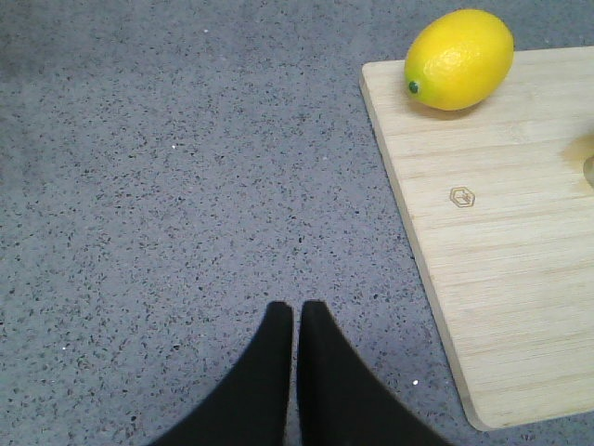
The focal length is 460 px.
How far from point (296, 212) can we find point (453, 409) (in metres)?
0.155

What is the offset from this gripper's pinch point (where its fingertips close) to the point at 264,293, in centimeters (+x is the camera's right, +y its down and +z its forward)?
(-2.1, 2.3, 17.5)

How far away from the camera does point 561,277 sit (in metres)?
0.289

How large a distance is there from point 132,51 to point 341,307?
0.282 m

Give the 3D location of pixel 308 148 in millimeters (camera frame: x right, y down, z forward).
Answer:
(9, -44, 354)

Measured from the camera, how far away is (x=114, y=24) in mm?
415

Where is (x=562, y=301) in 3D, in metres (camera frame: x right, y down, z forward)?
(0.162, 0.059, 0.281)

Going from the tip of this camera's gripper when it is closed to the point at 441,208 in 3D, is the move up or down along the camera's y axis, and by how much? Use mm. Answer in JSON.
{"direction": "up", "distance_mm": 30}

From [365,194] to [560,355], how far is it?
0.154 metres

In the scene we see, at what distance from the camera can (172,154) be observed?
0.344 metres

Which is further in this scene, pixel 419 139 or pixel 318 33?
pixel 318 33

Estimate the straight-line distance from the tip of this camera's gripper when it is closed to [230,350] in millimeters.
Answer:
170

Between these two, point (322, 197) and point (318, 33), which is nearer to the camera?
point (322, 197)

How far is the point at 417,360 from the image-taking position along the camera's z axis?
0.903ft

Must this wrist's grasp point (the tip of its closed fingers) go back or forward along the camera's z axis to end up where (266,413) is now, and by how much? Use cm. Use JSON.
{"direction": "back", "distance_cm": 4.8}

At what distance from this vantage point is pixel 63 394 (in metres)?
0.256

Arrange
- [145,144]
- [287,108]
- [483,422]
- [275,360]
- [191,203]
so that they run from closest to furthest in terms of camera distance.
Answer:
[275,360], [483,422], [191,203], [145,144], [287,108]

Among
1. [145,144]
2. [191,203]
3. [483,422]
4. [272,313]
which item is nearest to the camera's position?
[272,313]

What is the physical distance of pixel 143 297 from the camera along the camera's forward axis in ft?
0.939

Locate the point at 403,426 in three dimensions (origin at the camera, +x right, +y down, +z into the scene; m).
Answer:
(0.015, 0.032, 0.067)

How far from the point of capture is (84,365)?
26.4cm

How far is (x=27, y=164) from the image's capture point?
0.333 meters

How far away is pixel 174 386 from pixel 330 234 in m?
0.136

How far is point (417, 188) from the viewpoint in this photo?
31.8 cm

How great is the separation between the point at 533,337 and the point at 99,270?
26.7 centimetres

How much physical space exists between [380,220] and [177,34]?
249mm

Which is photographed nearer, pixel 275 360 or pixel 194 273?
pixel 275 360
